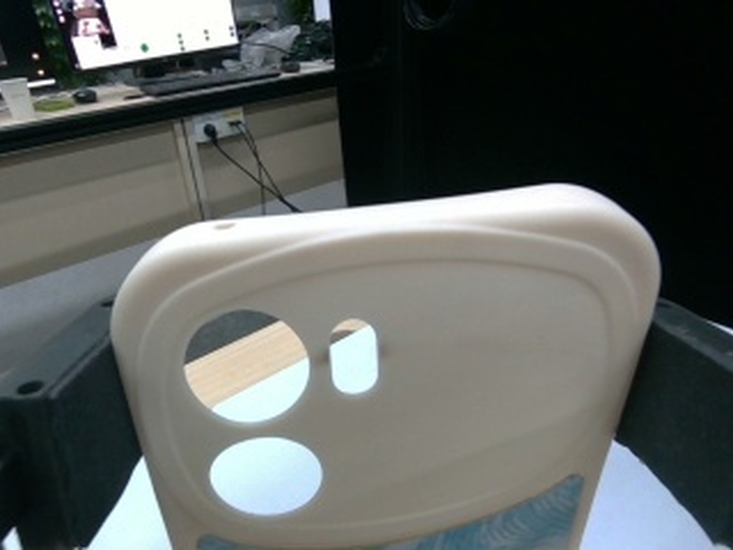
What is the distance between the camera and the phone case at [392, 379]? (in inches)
Roughly 3.1 in.
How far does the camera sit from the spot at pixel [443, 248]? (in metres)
Roughly 0.072 m.
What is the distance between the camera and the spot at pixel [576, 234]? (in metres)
The depth is 0.074 m.
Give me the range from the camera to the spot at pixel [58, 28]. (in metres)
I'd estimate 1.500 m.
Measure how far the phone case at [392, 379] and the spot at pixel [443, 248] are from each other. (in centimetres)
About 2.3 cm, straight-line.
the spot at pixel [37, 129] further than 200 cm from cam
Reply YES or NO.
NO.
